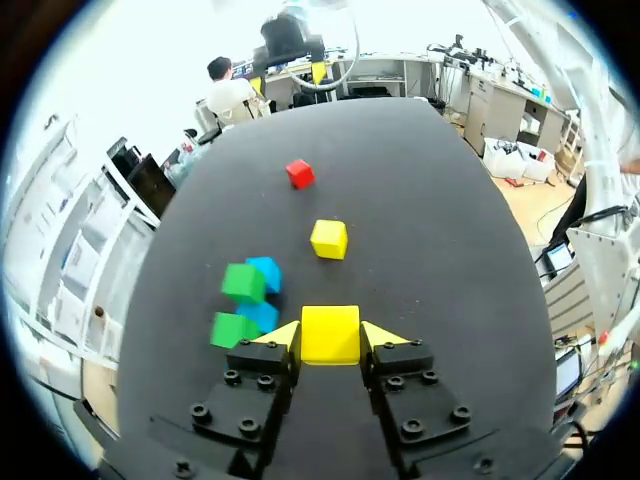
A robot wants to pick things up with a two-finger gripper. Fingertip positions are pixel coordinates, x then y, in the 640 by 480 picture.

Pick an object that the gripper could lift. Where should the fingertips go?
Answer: [[309, 242], [355, 247]]

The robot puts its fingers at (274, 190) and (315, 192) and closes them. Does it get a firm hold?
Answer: No

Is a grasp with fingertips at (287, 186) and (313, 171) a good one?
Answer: Yes

